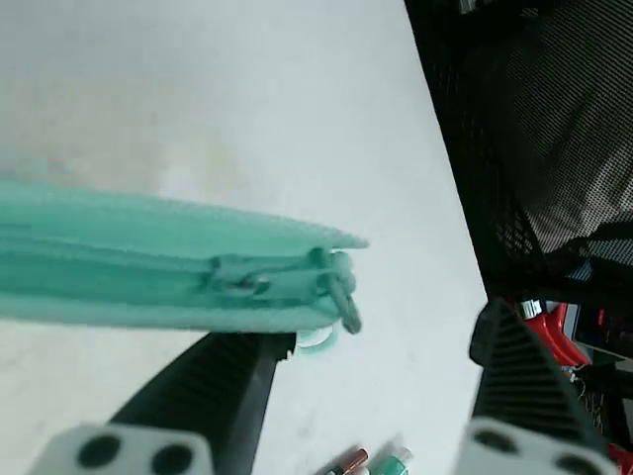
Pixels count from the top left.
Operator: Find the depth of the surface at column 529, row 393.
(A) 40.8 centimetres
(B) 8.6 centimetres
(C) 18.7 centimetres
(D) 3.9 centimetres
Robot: B
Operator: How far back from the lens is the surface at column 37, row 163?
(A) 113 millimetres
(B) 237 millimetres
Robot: B
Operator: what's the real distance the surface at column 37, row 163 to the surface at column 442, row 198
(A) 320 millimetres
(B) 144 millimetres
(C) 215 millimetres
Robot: A
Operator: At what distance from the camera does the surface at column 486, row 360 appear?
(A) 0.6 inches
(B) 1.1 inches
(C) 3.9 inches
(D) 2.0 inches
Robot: C
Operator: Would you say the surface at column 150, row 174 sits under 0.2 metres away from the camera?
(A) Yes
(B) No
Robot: B
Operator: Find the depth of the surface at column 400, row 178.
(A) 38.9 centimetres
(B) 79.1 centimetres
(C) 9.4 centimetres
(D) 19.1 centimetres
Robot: A
